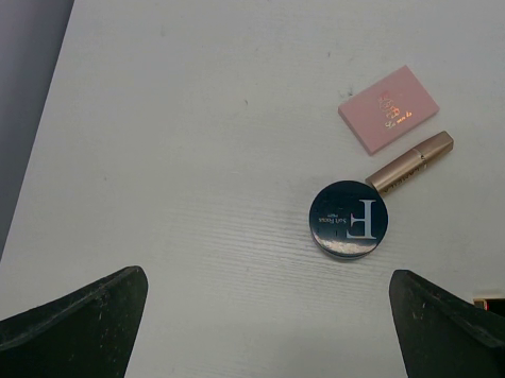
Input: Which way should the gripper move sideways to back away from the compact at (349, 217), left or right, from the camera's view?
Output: left
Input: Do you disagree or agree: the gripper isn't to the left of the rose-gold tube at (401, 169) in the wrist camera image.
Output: disagree
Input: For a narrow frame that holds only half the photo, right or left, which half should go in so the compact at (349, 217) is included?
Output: right
